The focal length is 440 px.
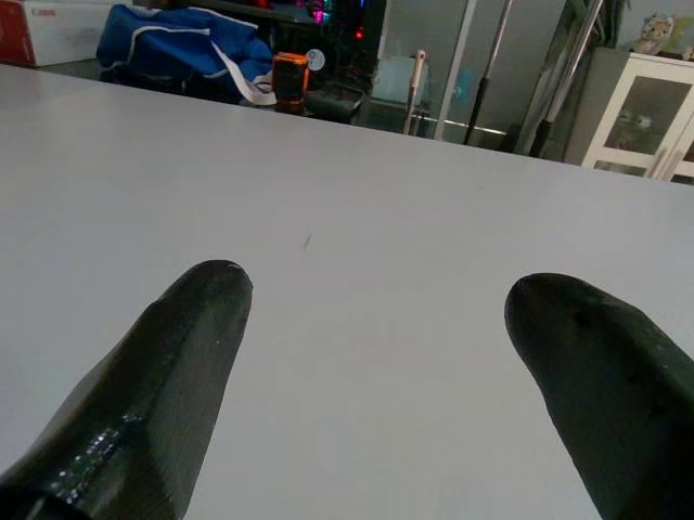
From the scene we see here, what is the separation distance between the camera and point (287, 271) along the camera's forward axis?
1.029ft

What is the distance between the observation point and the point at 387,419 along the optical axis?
0.21 meters

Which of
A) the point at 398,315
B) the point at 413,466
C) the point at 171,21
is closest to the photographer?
the point at 413,466

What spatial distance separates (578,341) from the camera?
0.258 feet

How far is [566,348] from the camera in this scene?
3.22 inches

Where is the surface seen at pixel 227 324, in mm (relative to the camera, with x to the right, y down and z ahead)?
(-24, 14, 89)

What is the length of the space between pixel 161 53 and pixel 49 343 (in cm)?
74.3

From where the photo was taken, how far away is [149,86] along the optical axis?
2.886 feet

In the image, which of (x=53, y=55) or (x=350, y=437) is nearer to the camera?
(x=350, y=437)

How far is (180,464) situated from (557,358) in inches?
2.73

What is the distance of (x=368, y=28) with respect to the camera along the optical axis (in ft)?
3.83

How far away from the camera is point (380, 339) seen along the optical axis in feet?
0.85

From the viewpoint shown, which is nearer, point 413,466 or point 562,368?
point 562,368

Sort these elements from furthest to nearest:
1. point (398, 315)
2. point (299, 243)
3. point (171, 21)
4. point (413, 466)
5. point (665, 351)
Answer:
point (171, 21), point (299, 243), point (398, 315), point (413, 466), point (665, 351)

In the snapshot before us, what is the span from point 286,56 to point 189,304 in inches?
33.86

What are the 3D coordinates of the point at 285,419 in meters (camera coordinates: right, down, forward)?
(-0.028, 0.075, 0.201)

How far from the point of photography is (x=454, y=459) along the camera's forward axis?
0.19m

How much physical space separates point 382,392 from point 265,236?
0.18 m

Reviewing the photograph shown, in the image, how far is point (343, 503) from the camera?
17.0 cm

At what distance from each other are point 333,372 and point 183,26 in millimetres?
794

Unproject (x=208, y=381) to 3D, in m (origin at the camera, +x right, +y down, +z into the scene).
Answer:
(-0.025, 0.023, 0.080)

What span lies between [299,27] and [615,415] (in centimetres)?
111.9

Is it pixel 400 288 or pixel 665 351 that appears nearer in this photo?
pixel 665 351
